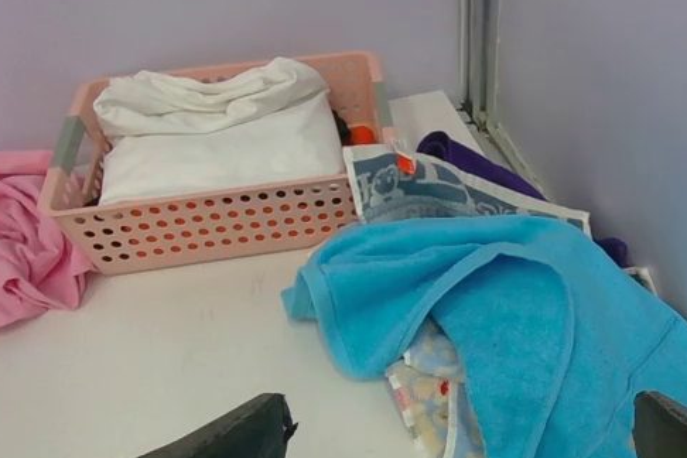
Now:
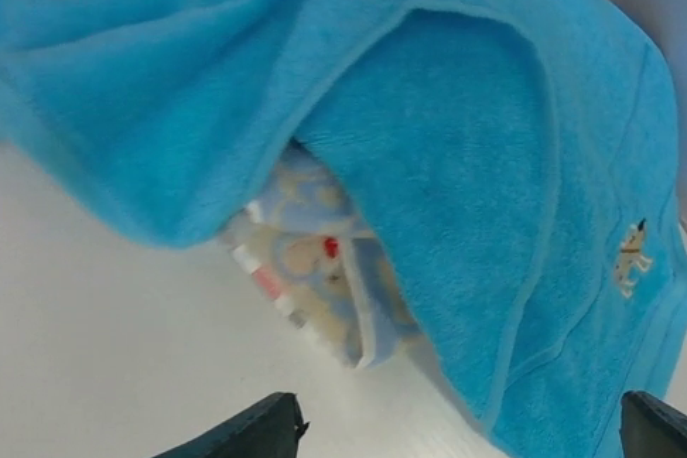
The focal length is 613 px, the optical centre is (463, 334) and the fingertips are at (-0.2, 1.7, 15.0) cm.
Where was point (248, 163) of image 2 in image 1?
[407, 324]
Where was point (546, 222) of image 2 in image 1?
[561, 367]
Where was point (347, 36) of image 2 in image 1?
[467, 265]
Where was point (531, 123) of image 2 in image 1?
[560, 316]
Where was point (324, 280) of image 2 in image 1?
[435, 410]
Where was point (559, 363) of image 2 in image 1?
out of view
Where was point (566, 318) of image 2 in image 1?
[579, 444]
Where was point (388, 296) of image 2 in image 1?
[470, 424]
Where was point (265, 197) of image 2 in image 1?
[413, 348]
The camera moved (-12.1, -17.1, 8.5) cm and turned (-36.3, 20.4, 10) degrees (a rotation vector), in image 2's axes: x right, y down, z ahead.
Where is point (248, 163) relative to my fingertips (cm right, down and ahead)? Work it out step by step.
In image 1: (407, 324)
Lens distortion: small
With the camera's turn undone = (407, 324) rotated by (36.3, -20.4, -10) degrees = (66, -126)
Parallax in y = -126 − 163 = -289 px
Pixels from centre = -126 − 334 = -460 px
Depth = (focal length × move down − pixels from centre × move ahead) ÷ parallax = (613 × (-17.1) − (-460) × 8.5) ÷ (-289) = (-10482.3 − (-3910)) ÷ (-289) = -6572.3 ÷ (-289) = 22.7 cm
Right of the camera = (x − centre x) × depth ÷ focal length = (248 − 463) × 22.7 ÷ 613 = -8.0 cm
Down from the camera = (y − centre y) × depth ÷ focal length = (163 − 334) × 22.7 ÷ 613 = -6.3 cm
Offset = (right, down, depth) − fingertips = (-8.0, -6.3, 22.7) − (-0.2, 1.7, 15.0) = (-7.8, -8.0, 7.7) cm
Would the fingertips close on that exact spot? no
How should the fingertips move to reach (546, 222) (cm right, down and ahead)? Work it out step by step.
In image 1: (561, 367)
Lens distortion: small
With the camera's turn undone = (561, 367) rotated by (36.3, -20.4, -10) degrees = (295, -73)
Parallax in y = -73 − 222 = -295 px
Pixels from centre = -73 − 334 = -407 px
Depth = (focal length × move down − pixels from centre × move ahead) ÷ parallax = (613 × (-17.1) − (-407) × 8.5) ÷ (-295) = (-10482.3 − (-3459.5)) ÷ (-295) = -7022.8 ÷ (-295) = 23.8 cm
Right of the camera = (x − centre x) × depth ÷ focal length = (546 − 463) × 23.8 ÷ 613 = 3.2 cm
Down from the camera = (y − centre y) × depth ÷ focal length = (222 − 334) × 23.8 ÷ 613 = -4.3 cm
Offset = (right, down, depth) − fingertips = (3.2, -4.3, 23.8) − (-0.2, 1.7, 15.0) = (3.4, -6.0, 8.8) cm
Would the fingertips close on that exact spot? no
